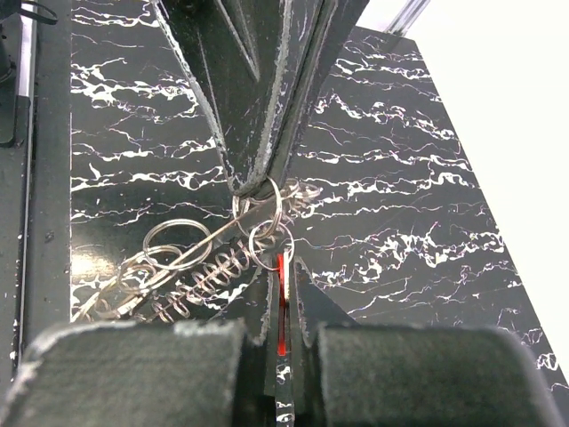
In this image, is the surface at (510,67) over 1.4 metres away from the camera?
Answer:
no
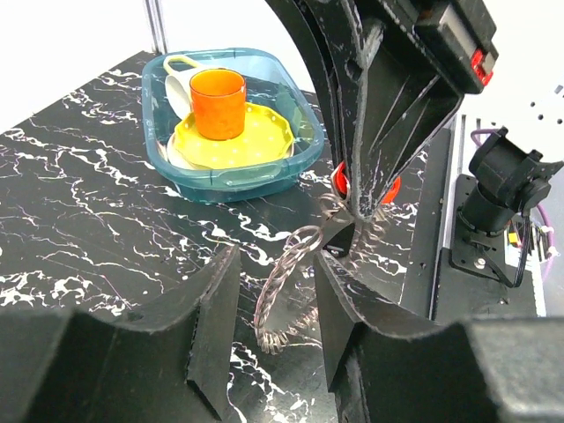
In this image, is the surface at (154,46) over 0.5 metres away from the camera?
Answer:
yes
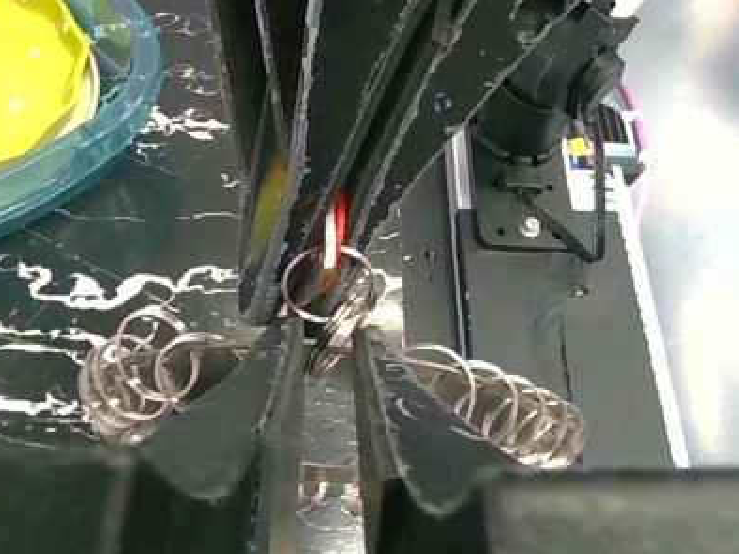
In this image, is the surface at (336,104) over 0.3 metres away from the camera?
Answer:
no
